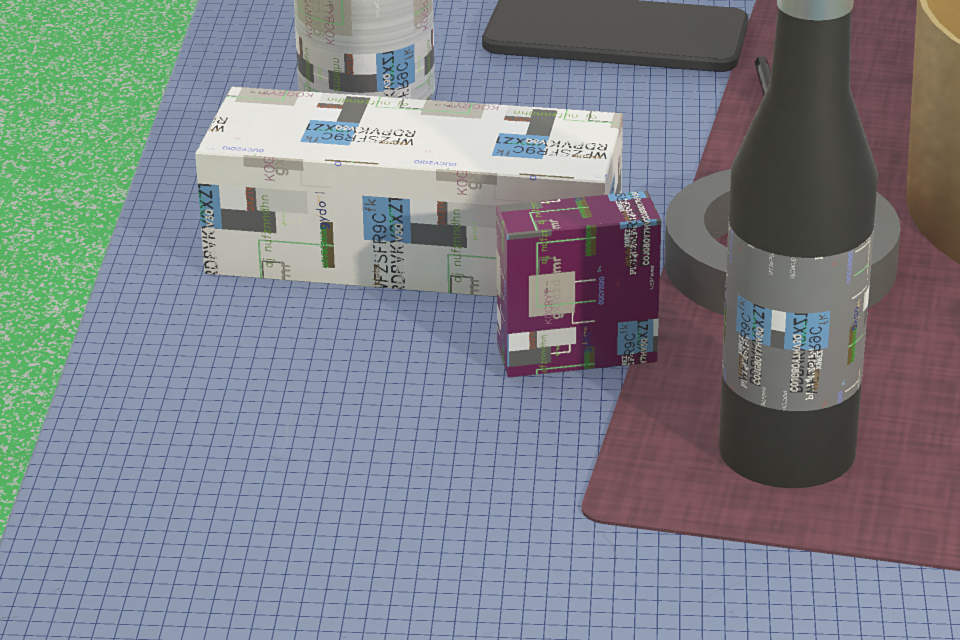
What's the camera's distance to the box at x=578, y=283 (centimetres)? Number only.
119

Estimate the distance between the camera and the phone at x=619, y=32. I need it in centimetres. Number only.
149

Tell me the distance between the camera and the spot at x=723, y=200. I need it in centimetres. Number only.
130

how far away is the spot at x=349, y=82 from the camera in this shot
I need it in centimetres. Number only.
140

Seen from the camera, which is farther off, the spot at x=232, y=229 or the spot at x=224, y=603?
spot at x=232, y=229

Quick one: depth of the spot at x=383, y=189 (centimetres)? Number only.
125

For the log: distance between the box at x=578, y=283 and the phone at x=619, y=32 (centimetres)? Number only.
34

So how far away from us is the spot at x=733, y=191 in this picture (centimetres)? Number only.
108

